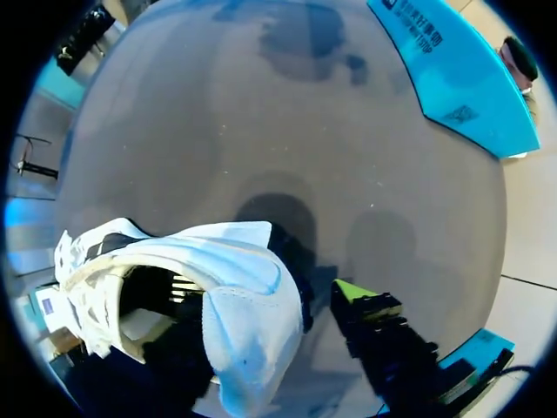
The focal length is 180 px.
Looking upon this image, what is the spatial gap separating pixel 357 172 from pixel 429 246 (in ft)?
0.399

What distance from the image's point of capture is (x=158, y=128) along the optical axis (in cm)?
14.0

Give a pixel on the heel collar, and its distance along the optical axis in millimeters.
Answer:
[248,326], 54 millimeters

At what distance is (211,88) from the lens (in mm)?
144

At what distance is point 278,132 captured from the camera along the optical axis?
5.87 inches

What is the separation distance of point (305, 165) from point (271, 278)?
104mm

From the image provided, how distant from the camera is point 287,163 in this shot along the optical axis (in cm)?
15.0

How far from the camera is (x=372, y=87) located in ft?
0.515

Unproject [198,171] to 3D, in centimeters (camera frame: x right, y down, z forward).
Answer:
(-8.1, -3.8, 14.4)

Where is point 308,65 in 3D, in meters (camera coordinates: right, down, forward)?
(0.020, -0.162, 0.152)

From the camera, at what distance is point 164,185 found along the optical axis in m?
0.141

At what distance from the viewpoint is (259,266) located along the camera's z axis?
76mm

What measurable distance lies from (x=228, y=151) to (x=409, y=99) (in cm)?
22.3

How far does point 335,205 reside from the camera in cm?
15.3

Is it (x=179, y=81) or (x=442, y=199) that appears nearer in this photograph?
(x=179, y=81)

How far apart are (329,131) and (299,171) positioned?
4.8 cm
